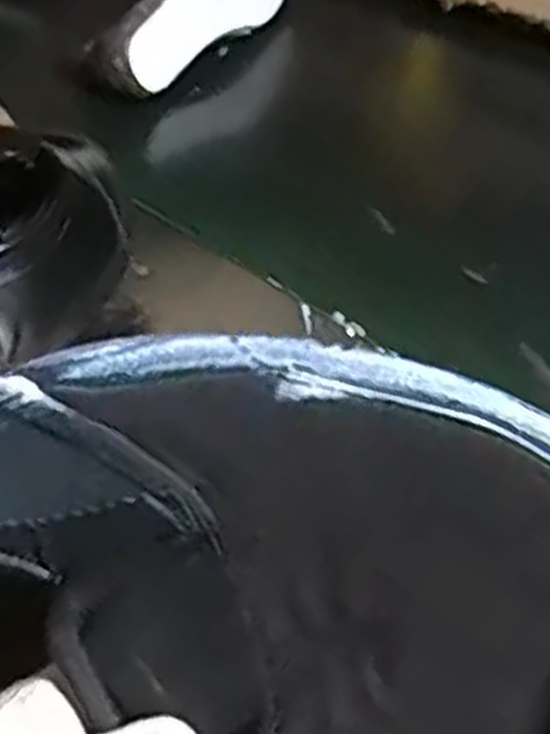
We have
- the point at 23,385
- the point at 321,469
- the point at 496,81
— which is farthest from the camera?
the point at 496,81

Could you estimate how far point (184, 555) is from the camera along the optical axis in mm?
279

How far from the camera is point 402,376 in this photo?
10.28 inches

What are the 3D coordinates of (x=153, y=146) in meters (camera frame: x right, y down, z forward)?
(-0.105, -0.192, 0.846)

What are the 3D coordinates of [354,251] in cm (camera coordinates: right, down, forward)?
(7.0, -10.0, 81.5)

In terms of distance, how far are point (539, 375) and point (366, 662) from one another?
14.08 inches

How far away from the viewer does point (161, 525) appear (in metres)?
0.28

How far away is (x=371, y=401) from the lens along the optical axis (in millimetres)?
264

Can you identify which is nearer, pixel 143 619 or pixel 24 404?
pixel 24 404

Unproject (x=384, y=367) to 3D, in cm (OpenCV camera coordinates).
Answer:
(3.1, 0.0, 26.1)

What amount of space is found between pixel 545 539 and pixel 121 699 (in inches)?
5.52

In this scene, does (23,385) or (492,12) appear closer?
(23,385)

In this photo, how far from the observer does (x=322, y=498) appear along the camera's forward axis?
272 millimetres

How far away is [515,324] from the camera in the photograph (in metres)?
0.66

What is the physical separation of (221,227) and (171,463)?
0.59 m

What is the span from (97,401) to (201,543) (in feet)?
0.18

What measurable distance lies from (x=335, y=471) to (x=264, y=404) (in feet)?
0.10

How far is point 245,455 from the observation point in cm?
27.0

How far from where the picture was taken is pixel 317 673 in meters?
0.28

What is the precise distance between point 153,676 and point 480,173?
62.2 centimetres

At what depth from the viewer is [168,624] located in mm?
286

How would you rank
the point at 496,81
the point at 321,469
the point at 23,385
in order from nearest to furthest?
the point at 23,385
the point at 321,469
the point at 496,81
